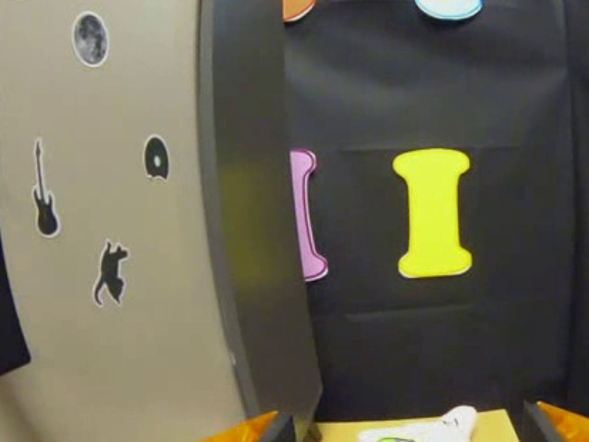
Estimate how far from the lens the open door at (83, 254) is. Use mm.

286 mm

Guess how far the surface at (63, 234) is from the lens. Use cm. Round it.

27 cm

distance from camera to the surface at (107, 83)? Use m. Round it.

0.32 m

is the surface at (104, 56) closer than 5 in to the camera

nope

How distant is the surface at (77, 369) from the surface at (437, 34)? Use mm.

971 mm

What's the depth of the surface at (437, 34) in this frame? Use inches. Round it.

36 in

